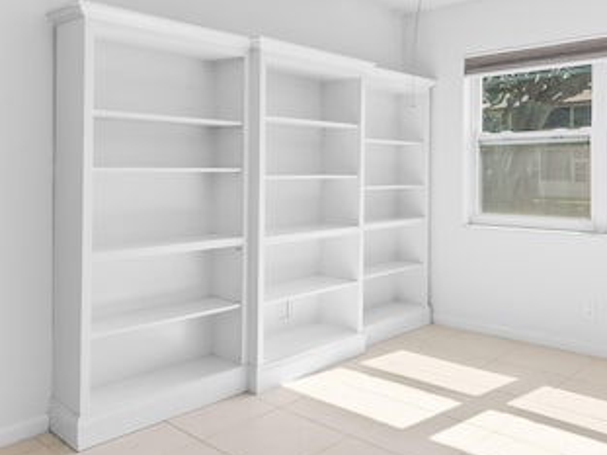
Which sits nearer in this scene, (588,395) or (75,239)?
(75,239)

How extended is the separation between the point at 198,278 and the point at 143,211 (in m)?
0.55

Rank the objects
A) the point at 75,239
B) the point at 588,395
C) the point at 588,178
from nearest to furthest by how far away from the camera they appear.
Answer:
the point at 75,239 → the point at 588,395 → the point at 588,178

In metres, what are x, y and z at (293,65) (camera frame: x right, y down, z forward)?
(-0.06, -1.02, 3.61)

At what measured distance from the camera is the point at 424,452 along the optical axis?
279 centimetres

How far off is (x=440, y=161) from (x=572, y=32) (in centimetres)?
140

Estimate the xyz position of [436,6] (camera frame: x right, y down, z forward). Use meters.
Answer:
(1.10, -1.82, 4.65)

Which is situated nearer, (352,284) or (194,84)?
(194,84)

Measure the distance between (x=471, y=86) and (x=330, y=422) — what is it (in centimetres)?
286

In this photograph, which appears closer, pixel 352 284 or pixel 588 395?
pixel 588 395

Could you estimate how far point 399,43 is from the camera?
16.2 feet

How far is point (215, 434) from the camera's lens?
3.04 metres

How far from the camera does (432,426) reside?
3055 millimetres

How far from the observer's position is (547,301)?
4225 millimetres

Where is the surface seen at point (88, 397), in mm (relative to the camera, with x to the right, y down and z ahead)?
(-997, 780, 2961)

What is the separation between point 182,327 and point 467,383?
1.72m

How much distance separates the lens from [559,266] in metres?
4.15

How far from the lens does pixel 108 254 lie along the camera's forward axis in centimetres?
293

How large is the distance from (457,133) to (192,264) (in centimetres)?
236

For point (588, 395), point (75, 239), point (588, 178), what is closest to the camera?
point (75, 239)

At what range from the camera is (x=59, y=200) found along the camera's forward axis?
117 inches

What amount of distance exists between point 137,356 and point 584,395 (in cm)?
251

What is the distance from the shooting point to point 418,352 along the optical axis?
4204 mm
